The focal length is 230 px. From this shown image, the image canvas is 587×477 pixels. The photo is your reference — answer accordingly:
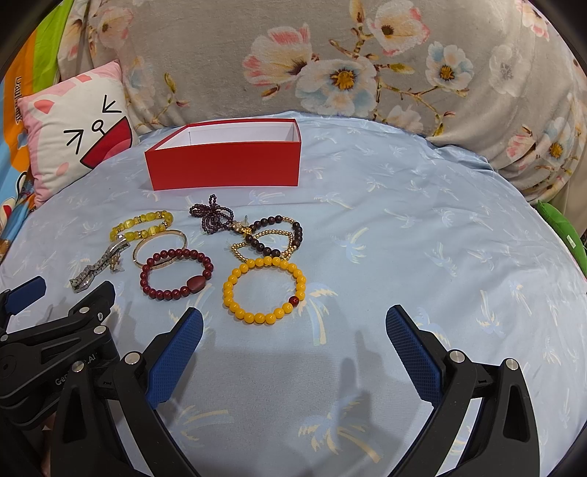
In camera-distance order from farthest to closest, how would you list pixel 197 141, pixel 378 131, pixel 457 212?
pixel 378 131
pixel 197 141
pixel 457 212

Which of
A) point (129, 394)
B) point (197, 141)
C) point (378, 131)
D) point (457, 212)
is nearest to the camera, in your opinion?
point (129, 394)

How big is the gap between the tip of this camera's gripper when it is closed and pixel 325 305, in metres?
0.046

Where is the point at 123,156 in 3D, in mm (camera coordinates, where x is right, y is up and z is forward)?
(-453, 237, 437)

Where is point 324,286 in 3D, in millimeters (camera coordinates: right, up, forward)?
(24, -32, 183)

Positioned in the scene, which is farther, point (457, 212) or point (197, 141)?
point (197, 141)

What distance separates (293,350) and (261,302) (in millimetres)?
45

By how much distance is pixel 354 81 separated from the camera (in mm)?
481

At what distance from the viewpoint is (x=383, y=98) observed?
512 mm

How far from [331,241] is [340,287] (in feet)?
0.191

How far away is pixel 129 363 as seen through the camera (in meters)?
0.057

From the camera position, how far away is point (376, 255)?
214 mm

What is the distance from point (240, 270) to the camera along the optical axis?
0.185m

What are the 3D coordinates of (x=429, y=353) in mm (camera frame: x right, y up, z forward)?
(51, -40, 68)

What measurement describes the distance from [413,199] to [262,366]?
31.3 centimetres

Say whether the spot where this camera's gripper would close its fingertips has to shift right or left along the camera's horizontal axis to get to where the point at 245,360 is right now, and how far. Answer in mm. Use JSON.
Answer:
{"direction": "left", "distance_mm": 33}

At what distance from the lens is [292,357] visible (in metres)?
0.136

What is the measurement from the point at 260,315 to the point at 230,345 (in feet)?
0.100

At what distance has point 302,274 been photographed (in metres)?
0.185

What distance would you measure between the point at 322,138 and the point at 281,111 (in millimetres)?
200

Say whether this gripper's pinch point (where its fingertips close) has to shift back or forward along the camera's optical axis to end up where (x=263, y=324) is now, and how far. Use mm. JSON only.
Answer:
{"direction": "forward", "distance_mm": 24}

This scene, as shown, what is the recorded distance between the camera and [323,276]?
0.625 ft

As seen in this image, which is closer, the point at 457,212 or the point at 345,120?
the point at 457,212

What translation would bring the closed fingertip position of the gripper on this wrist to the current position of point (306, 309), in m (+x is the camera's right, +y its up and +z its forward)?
(0.007, -0.011, 0.036)

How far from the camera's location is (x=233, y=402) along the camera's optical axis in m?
0.109

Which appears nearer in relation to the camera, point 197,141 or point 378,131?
point 197,141

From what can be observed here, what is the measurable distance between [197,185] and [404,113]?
0.607 m
